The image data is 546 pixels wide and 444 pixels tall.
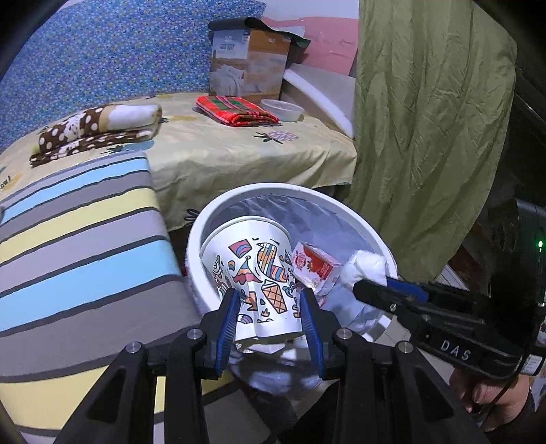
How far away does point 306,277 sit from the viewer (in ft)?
0.97

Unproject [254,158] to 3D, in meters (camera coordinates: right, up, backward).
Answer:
(-0.046, 0.232, -0.570)

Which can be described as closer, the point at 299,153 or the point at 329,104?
the point at 299,153

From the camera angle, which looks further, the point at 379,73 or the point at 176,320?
the point at 379,73

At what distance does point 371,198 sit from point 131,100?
1453 millimetres

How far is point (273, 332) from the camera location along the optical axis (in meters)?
0.11

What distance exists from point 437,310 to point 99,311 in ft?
0.81

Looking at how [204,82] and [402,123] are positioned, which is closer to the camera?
[402,123]

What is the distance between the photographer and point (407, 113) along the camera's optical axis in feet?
2.06

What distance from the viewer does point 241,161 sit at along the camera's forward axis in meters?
0.55

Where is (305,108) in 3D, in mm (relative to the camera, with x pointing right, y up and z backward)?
(205, 755, -1035)

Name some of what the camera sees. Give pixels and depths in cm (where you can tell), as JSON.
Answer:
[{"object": "blue patterned headboard", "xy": [102, 58]}, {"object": "white bowl", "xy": [282, 109], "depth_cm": 90.1}, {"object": "striped cushion", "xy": [78, 253]}, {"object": "patterned paper cup", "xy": [253, 263], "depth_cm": 12.0}, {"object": "rolled brown polka-dot blanket", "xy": [96, 126]}, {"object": "folded red plaid cloth", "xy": [235, 109], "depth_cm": 73.2}]

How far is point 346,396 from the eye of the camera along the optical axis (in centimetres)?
4.6

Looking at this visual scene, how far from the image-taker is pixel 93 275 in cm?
14.2

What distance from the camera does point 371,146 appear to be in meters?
0.79

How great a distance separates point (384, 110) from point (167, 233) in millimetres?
964

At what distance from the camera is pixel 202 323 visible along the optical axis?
0.284ft

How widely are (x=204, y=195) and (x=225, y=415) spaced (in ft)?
1.72
